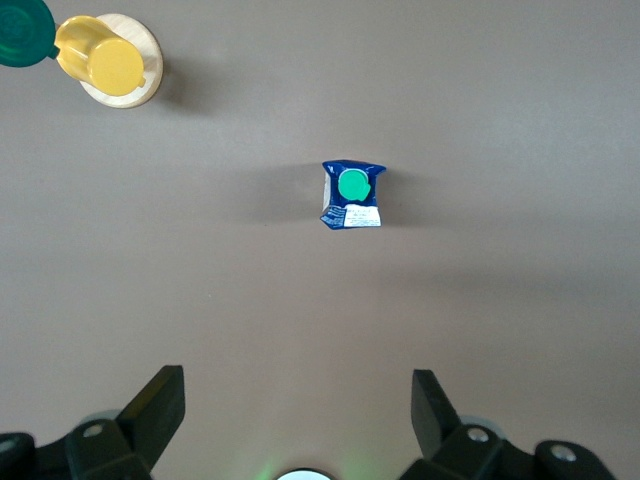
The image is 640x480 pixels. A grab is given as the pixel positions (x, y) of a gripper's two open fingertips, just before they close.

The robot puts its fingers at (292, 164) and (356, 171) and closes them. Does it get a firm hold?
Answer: No

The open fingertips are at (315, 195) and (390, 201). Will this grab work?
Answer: Yes

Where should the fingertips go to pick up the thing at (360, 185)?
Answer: [[320, 192], [384, 200]]

